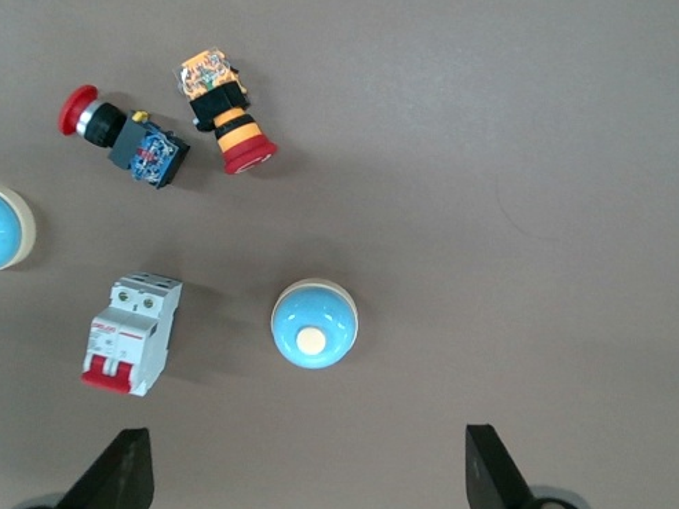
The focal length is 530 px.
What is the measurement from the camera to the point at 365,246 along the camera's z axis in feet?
1.27

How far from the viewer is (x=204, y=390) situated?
1.378ft

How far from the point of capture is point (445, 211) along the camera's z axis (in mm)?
380

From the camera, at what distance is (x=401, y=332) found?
1.322 feet

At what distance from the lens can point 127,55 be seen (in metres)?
0.36

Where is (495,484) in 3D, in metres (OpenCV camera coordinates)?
(0.034, 0.051, 0.118)

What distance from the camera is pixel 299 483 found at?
0.44 m

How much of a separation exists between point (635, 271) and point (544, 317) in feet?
0.24

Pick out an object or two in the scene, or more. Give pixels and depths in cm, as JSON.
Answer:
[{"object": "breaker", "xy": [130, 332], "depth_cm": 34.1}]

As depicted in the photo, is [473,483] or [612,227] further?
[612,227]

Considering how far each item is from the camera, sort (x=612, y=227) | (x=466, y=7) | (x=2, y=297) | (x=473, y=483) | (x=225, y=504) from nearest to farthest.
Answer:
(x=473, y=483)
(x=466, y=7)
(x=612, y=227)
(x=2, y=297)
(x=225, y=504)

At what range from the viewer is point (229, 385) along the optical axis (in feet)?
1.37

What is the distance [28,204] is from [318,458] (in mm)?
295

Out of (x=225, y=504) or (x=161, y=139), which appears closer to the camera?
(x=161, y=139)

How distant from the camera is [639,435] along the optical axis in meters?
0.42

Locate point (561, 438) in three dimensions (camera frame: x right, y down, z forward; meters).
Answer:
(0.175, 0.145, 0.419)

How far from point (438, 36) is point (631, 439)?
34.1cm

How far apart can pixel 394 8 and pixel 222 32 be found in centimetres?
11.6
